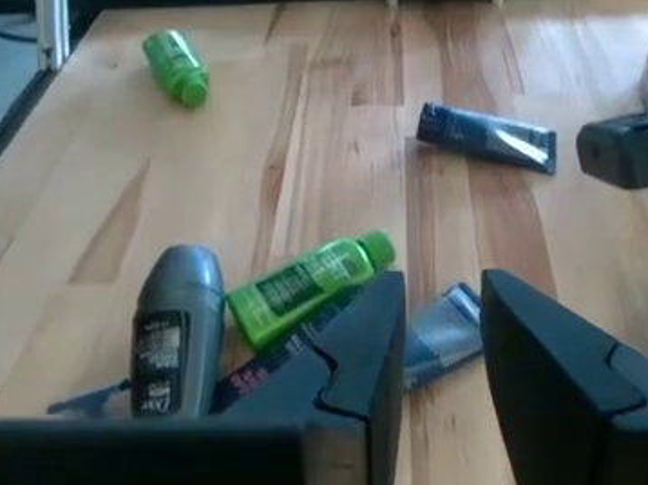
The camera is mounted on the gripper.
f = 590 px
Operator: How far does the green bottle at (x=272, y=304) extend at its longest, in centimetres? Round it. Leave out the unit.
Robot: 10
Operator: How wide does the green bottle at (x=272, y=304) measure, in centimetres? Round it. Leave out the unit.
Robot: 3
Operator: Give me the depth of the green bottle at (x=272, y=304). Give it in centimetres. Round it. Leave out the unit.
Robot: 32
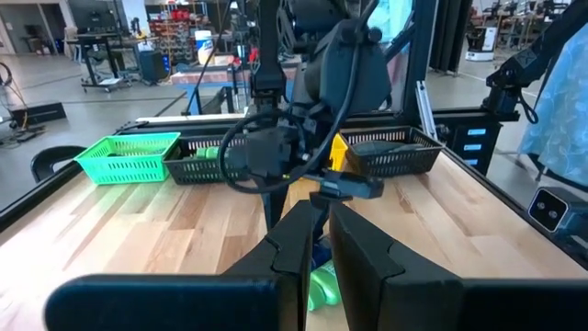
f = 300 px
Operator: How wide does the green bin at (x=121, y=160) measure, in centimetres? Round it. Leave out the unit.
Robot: 14
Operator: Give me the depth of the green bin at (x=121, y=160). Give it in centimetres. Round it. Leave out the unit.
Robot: 50
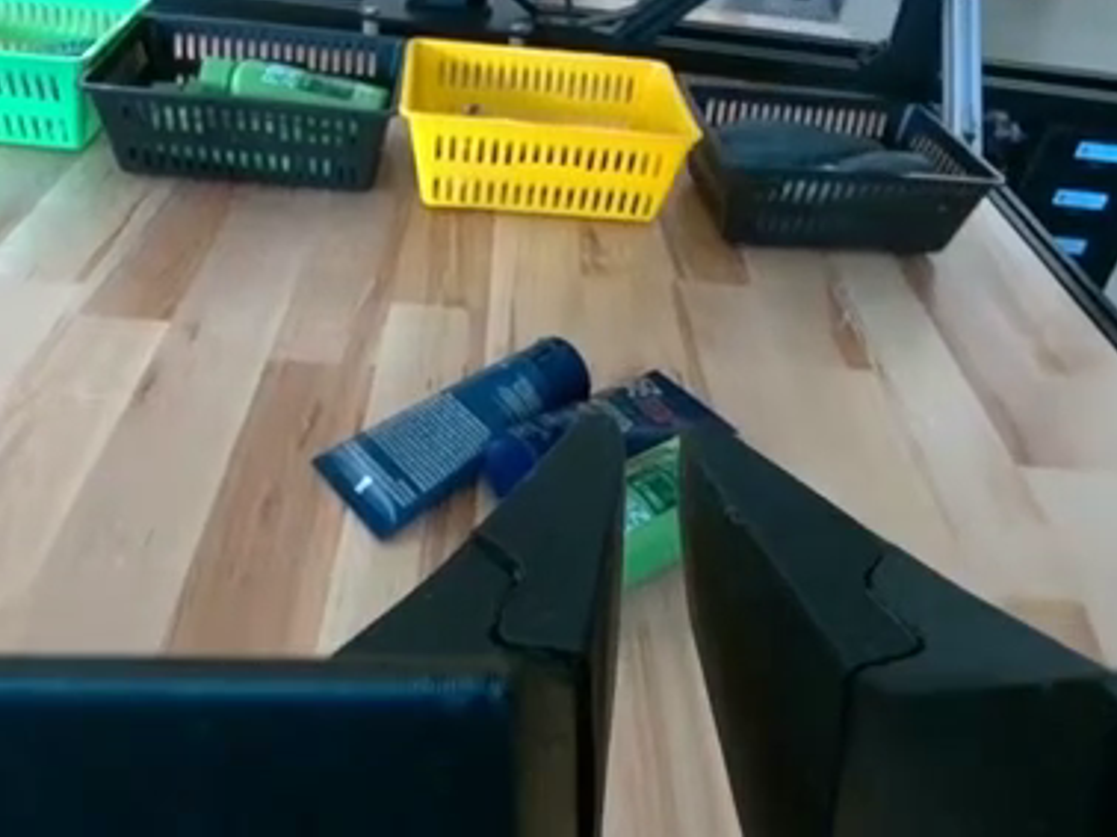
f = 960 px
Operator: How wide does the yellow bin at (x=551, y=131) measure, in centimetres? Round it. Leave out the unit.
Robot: 14
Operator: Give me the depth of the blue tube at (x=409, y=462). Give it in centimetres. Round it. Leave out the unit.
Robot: 34
